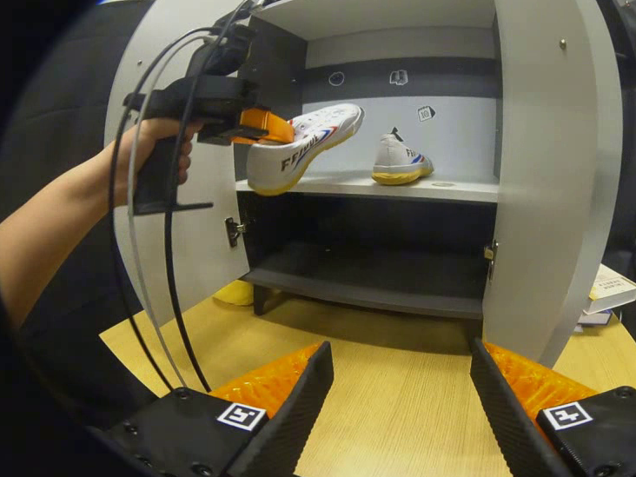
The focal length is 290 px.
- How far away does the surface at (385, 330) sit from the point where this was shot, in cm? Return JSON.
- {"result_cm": 53}
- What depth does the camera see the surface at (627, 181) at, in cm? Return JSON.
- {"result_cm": 45}
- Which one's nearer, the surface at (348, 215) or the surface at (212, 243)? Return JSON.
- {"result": "surface at (212, 243)"}
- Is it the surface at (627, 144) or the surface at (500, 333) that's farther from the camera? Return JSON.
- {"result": "surface at (627, 144)"}
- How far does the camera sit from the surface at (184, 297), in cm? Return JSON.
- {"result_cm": 45}
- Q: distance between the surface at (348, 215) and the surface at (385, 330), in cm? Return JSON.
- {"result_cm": 34}
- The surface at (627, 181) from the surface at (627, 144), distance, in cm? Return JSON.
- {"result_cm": 15}
